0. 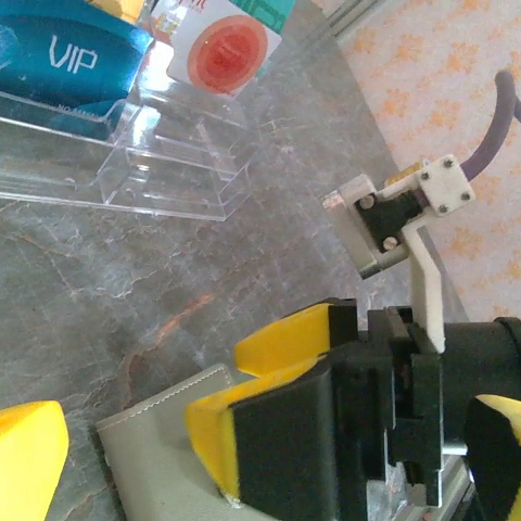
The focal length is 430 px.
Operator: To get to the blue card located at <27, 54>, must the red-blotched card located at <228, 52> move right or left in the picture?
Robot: left
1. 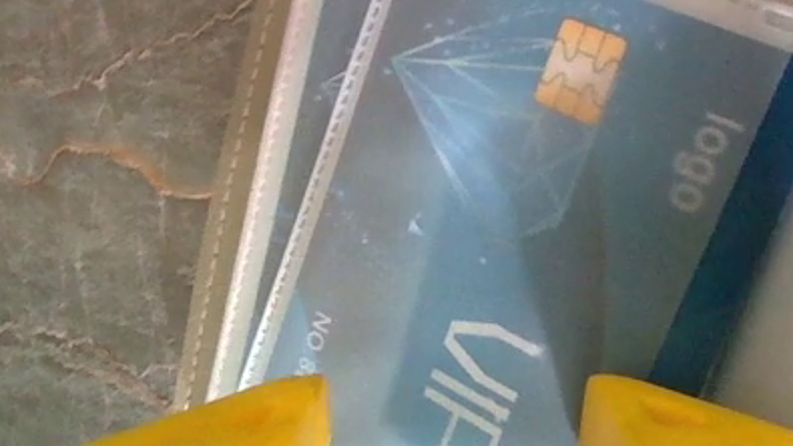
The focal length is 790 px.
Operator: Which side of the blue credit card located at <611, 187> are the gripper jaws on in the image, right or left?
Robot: left
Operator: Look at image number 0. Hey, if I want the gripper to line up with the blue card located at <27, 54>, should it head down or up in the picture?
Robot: up
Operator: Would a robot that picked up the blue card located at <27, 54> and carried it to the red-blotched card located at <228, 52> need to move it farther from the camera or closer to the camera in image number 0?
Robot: farther
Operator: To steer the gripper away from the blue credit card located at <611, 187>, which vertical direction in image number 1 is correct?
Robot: down
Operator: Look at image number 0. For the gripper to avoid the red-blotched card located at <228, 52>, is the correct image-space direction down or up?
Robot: down
